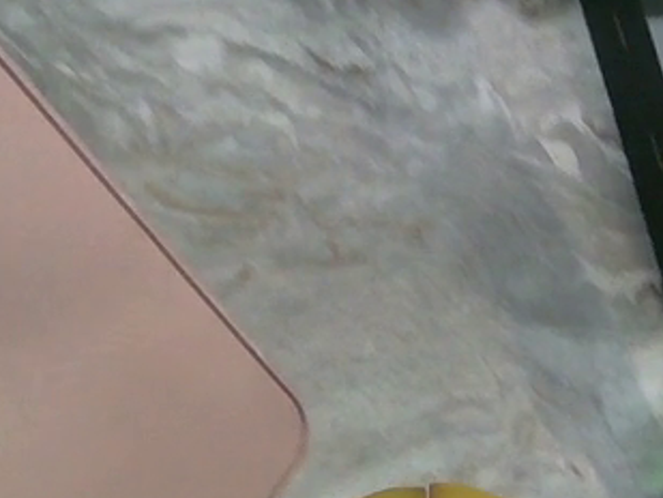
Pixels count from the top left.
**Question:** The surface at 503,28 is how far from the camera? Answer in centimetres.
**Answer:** 46.5 centimetres

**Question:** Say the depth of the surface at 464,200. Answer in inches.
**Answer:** 16.4 inches

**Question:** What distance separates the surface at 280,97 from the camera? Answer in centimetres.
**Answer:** 35.7 centimetres

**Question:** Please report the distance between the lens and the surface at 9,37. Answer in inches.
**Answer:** 11.4 inches

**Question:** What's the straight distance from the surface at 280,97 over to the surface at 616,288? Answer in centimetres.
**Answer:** 24.7 centimetres

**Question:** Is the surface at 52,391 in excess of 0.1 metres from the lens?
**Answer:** yes

